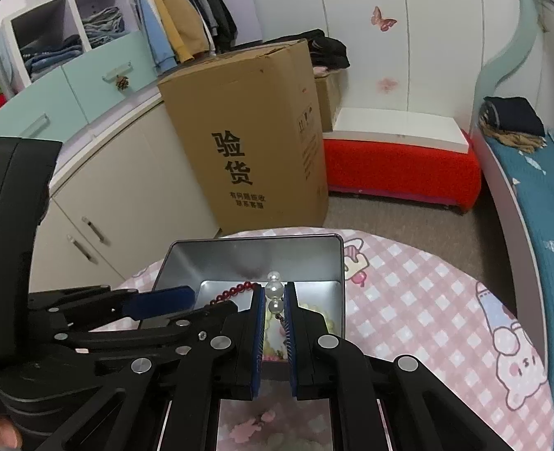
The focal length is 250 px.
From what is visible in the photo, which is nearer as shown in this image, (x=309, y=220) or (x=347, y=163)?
(x=309, y=220)

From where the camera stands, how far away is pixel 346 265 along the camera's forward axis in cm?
24.0

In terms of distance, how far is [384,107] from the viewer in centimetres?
119.9

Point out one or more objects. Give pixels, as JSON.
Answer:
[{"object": "pearl-and-chain necklace", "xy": [273, 288]}]

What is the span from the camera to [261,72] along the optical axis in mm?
580

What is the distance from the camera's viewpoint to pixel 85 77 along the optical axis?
54.5cm

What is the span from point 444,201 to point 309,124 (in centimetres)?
78.7

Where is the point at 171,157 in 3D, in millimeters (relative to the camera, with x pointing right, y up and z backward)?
(-396, 258, -882)

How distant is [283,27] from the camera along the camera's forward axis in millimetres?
1031

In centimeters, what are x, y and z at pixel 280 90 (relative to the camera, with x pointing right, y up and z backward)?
(1.0, 36.9, -62.8)

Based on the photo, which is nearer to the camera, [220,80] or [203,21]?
[220,80]

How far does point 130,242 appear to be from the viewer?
29.89 inches

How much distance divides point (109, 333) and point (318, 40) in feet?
3.677

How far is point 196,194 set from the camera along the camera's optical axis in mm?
1048

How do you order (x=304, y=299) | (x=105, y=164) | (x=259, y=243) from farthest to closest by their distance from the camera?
1. (x=105, y=164)
2. (x=304, y=299)
3. (x=259, y=243)

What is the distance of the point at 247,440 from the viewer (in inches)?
5.67

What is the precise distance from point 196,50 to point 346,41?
727 millimetres

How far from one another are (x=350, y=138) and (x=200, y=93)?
69.3 centimetres
